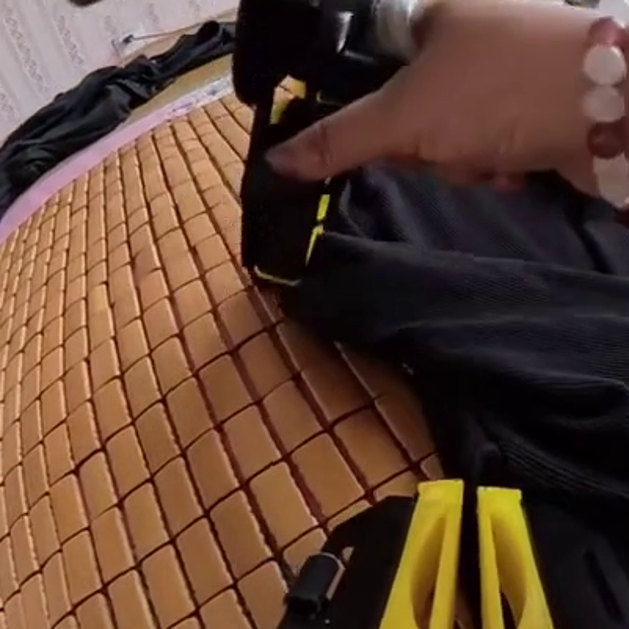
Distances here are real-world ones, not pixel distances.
Please determine how far apart pixel column 444, row 209 and pixel column 432, row 438 are. Reply in plain English.
=> It's about 174 millimetres.
Find the depth of pixel column 579, row 314. Reply in plain English.
=> About 196 millimetres from the camera.
From the camera, how far is pixel column 378, row 294? Reply in plain English.
=> Maybe 236 millimetres.
Give me the depth of pixel column 444, row 209. Reply in plain English.
=> It's about 304 millimetres away.
How far into the scene is pixel column 168, row 568, counting from the camera? Reply in plain English.
=> 197 millimetres, roughly.
